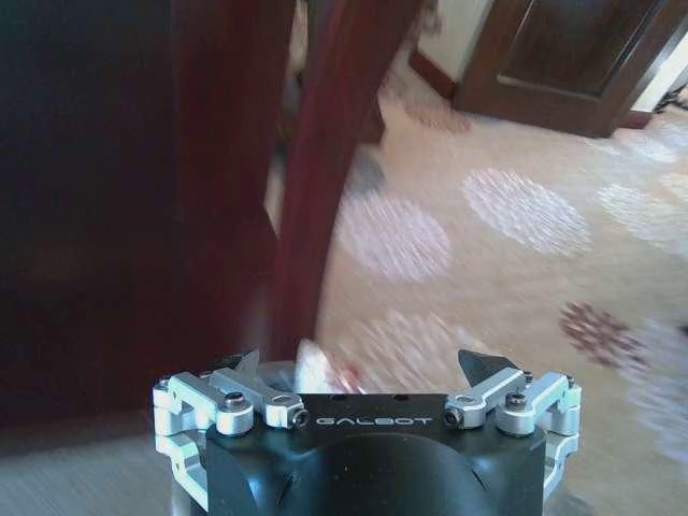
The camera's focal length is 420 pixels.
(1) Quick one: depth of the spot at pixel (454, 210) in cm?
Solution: Around 124.6 cm.
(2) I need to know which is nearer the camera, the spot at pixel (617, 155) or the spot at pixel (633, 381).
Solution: The spot at pixel (633, 381).
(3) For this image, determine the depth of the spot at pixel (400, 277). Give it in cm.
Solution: Around 97.8 cm.
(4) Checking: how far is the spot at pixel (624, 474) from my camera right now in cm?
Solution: Around 73.9 cm.
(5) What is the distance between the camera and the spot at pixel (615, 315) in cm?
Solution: Around 106.4 cm.
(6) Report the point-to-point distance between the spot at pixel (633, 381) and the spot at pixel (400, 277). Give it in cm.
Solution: Around 55.7 cm.
